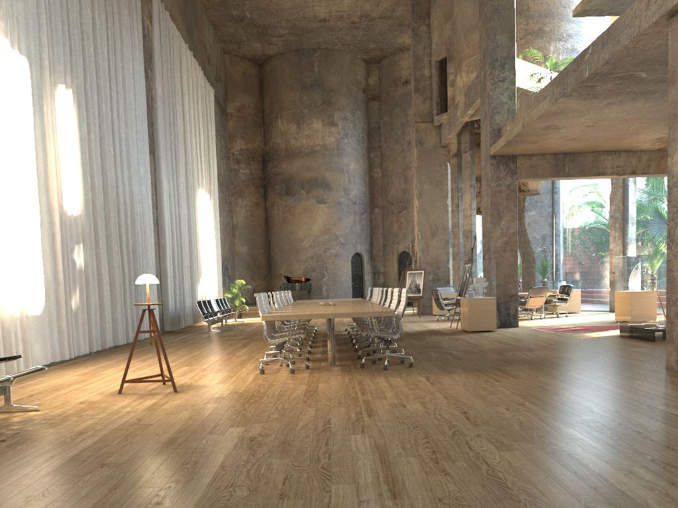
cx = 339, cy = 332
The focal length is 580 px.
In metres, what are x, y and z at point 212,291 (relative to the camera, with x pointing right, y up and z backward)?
(-4.43, 1.45, -20.44)

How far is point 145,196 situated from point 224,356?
5.83 meters

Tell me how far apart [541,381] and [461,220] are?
15695 millimetres

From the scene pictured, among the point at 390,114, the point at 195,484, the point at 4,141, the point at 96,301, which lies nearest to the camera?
the point at 195,484

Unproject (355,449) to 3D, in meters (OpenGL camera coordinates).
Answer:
(0.11, -0.77, -3.83)

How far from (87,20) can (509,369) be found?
9.56 metres

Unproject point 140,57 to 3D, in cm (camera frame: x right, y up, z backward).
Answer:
(-455, 630, -1334)

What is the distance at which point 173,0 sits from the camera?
56.4ft

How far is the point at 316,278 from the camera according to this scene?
86.8 ft

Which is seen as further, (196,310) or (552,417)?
(196,310)

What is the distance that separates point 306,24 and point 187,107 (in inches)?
330

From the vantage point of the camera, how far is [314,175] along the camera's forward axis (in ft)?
85.5

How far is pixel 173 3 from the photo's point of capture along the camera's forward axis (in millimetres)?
17254

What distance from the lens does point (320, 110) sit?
25.9 meters

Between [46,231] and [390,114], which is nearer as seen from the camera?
[46,231]

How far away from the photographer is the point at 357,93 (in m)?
26.7

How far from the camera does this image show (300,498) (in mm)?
2979

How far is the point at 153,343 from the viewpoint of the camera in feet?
40.6

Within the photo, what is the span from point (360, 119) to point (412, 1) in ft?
25.4

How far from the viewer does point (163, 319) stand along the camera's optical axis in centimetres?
1503

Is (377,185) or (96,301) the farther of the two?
(377,185)

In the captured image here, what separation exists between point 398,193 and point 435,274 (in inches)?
325

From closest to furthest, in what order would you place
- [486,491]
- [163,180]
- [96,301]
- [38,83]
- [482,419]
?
1. [486,491]
2. [482,419]
3. [38,83]
4. [96,301]
5. [163,180]
